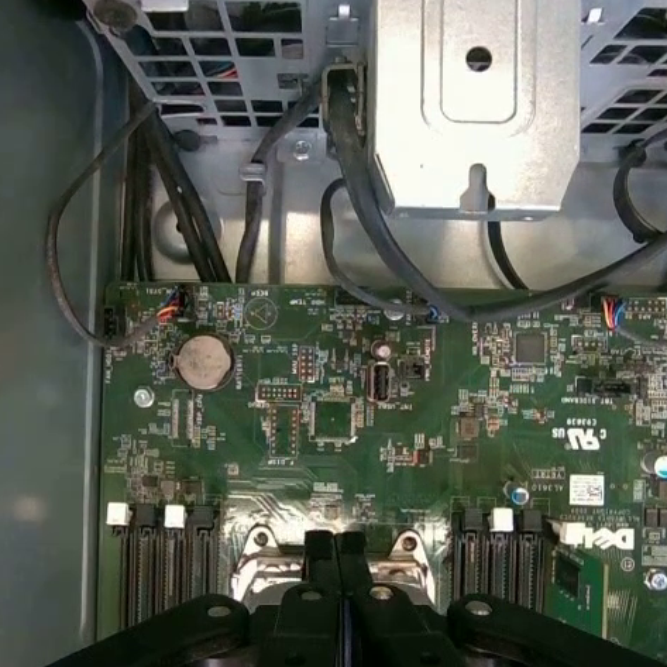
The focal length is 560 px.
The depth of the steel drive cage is 13.1 cm.
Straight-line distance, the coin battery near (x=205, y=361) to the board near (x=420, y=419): 8.3 cm.
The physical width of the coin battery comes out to 2.0 cm.
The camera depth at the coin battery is 20.7 cm.
